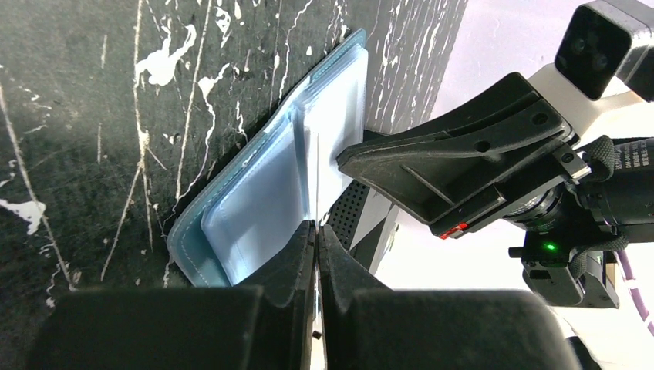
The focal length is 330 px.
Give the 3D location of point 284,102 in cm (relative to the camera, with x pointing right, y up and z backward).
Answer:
(-1.6, 3.8, -14.7)

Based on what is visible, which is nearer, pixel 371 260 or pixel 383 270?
pixel 371 260

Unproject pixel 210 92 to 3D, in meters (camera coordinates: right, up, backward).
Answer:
(-0.036, 0.031, -0.108)

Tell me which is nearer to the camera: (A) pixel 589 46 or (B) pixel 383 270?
(A) pixel 589 46

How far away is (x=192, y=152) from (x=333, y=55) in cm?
9.7

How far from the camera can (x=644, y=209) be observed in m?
0.212

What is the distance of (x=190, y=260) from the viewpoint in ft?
0.384

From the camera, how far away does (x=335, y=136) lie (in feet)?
0.612

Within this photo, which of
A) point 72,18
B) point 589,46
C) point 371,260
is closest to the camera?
point 72,18

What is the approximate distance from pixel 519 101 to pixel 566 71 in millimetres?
41

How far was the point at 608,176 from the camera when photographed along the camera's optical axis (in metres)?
0.215

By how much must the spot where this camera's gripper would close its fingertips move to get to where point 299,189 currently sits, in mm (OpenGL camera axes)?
(-9, 17, -29)

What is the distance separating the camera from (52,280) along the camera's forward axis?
0.270ft

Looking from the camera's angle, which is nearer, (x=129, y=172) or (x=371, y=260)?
(x=129, y=172)

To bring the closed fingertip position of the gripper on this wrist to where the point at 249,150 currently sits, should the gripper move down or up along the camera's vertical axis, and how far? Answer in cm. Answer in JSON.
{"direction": "up", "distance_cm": 3.2}

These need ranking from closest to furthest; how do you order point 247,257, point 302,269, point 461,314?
1. point 461,314
2. point 302,269
3. point 247,257

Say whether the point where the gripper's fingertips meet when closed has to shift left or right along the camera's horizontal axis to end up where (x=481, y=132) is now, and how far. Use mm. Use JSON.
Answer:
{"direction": "right", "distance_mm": 95}

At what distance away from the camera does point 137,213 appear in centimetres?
9.9

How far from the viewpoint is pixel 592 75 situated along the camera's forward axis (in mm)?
187

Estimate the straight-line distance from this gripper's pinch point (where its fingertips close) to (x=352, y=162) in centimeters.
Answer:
5.9

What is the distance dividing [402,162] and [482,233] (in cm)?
66.4

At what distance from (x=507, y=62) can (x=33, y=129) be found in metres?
0.716

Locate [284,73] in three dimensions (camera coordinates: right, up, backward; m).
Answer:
(-0.016, 0.050, -0.144)

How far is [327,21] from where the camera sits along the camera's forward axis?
16.1cm

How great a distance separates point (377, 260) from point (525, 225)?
27.1 centimetres

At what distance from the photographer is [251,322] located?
32 mm

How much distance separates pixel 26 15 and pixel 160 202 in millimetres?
58
